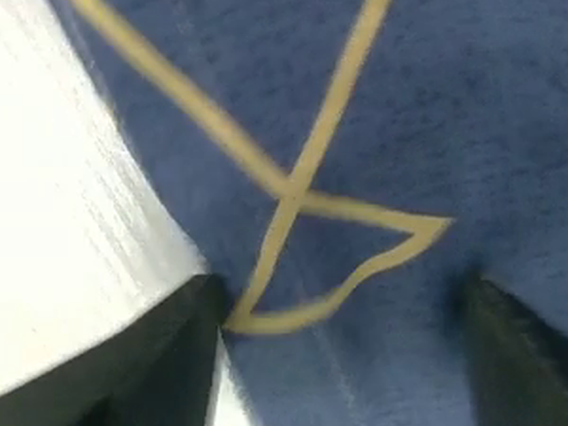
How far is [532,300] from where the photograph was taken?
0.456ft

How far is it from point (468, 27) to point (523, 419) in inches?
2.41

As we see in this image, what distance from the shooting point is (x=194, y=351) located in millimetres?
125

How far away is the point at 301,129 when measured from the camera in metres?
0.129

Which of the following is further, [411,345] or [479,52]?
[411,345]

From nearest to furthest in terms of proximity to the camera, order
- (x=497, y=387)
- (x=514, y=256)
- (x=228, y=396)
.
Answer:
(x=497, y=387), (x=514, y=256), (x=228, y=396)

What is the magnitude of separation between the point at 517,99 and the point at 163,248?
0.071 m

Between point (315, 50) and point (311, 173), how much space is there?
0.022 metres

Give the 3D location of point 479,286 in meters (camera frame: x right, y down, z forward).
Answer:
(0.036, 0.013, 0.133)

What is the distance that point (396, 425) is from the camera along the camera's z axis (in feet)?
0.518

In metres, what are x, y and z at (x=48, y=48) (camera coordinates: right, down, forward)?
(-0.039, -0.028, 0.126)

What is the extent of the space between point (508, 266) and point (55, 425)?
0.289 feet

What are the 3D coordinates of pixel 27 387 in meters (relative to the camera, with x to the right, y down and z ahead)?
(-0.031, 0.021, 0.093)

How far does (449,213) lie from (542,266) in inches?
0.82

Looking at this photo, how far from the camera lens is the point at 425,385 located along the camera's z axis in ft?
0.499

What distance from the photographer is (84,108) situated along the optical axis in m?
0.130

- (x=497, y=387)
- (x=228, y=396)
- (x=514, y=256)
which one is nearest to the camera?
(x=497, y=387)

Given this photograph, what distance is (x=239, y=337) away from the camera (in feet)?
0.496

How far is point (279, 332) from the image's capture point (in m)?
0.150

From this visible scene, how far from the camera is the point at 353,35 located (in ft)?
0.395

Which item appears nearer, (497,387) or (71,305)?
(497,387)

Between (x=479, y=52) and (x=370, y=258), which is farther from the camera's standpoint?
(x=370, y=258)

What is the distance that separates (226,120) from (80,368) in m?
0.051
